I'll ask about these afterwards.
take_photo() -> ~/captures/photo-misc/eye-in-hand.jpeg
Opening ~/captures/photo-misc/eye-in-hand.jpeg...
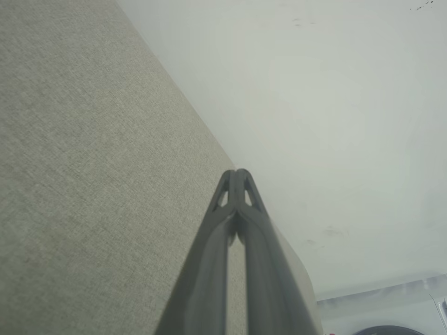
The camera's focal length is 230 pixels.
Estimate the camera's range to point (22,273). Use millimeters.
94 millimetres.

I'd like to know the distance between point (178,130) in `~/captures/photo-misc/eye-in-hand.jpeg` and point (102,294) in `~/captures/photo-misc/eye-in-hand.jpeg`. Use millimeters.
136 millimetres.

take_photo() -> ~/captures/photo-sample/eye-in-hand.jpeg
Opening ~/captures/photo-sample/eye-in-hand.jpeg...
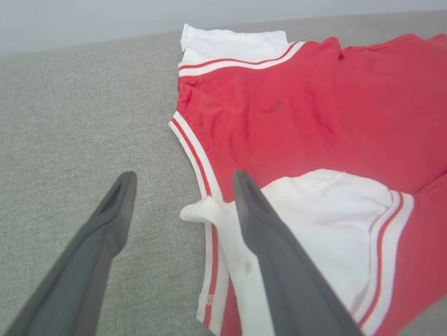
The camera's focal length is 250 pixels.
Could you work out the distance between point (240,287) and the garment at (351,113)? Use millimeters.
195 millimetres.

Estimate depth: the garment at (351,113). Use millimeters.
249 millimetres.

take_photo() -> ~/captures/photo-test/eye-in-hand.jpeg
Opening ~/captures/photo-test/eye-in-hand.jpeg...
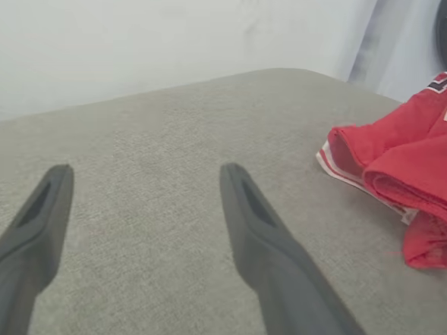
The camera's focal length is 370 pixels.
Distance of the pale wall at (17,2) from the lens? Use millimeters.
442 millimetres.

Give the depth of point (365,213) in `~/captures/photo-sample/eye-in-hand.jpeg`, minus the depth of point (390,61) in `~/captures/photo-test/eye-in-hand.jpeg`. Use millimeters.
-1097 millimetres.

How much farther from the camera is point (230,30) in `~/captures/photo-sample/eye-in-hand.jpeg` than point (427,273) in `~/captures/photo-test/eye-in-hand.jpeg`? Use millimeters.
91 millimetres.

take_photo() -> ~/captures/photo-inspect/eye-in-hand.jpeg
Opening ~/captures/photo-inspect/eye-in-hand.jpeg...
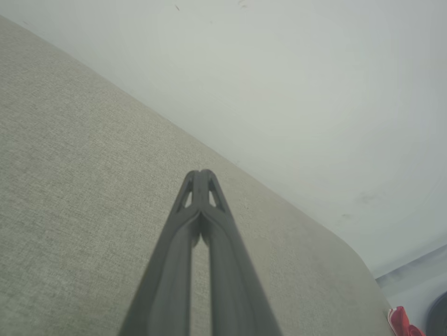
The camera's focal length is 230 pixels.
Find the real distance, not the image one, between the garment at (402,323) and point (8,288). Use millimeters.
639 millimetres.

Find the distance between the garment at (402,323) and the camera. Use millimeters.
470 millimetres.

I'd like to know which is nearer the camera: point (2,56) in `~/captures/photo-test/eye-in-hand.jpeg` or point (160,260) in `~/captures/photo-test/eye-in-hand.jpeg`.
Point (160,260) in `~/captures/photo-test/eye-in-hand.jpeg`.

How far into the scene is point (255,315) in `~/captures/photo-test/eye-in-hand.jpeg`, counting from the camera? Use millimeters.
214 millimetres.

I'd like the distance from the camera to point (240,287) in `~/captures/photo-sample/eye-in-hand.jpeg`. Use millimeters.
145 millimetres.

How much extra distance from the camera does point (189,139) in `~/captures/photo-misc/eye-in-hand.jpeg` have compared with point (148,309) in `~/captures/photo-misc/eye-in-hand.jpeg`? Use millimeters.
91 millimetres.

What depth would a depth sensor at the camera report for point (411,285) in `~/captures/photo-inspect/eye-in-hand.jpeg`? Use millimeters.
1147 millimetres.

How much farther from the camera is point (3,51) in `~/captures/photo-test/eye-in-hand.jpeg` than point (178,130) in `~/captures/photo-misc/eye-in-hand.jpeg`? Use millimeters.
247 millimetres.

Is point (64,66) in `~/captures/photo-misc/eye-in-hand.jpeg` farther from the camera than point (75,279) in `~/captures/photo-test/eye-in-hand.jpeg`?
No.

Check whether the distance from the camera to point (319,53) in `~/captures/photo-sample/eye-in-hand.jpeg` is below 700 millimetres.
Yes.

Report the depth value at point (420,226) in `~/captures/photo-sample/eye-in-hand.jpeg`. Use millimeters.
188 millimetres.

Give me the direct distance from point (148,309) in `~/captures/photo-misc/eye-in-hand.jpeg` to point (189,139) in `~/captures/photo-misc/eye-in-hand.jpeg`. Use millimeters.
137 millimetres.

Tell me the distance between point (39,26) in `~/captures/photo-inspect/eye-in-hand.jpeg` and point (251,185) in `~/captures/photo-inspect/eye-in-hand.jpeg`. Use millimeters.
589 millimetres.

